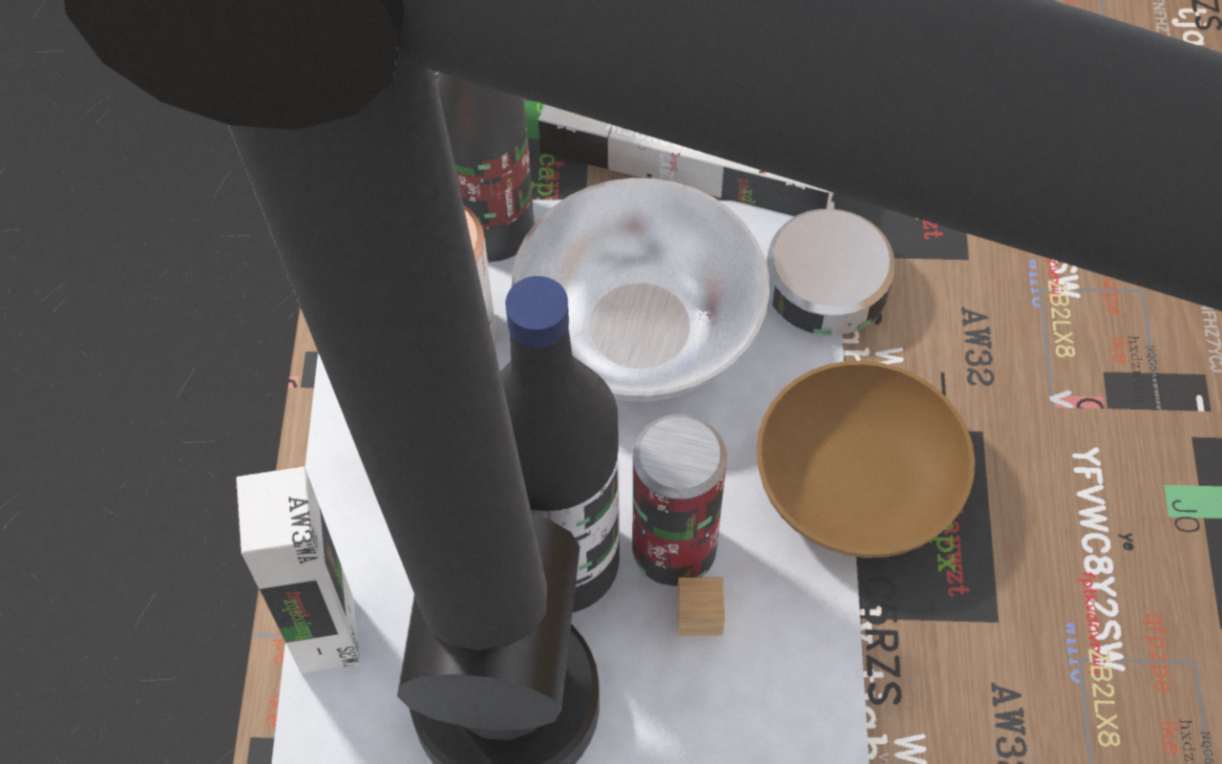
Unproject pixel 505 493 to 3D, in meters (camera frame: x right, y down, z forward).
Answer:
(-0.045, 0.048, 0.728)

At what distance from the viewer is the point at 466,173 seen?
1.087m

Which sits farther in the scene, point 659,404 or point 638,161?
point 638,161

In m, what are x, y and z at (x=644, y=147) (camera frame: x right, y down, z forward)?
(0.023, -0.162, 1.175)

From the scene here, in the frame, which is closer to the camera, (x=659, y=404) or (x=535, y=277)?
(x=535, y=277)

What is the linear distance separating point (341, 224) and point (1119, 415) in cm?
72.4

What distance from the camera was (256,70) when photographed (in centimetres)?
44.1

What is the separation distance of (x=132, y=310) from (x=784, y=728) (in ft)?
4.104

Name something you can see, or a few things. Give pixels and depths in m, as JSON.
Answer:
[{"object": "bowl", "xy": [865, 458], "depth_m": 1.092}, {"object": "cube", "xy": [701, 606], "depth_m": 1.018}]

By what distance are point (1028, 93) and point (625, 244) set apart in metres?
0.744

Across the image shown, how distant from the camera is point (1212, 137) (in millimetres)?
424

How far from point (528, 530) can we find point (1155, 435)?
1.668ft

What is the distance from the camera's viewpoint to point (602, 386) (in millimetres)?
896

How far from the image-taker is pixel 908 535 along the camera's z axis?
3.462 ft

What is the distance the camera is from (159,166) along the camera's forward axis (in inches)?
83.73

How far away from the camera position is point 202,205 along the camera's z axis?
2097mm

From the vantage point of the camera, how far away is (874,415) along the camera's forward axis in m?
1.103

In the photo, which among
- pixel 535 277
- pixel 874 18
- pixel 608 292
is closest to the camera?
pixel 874 18
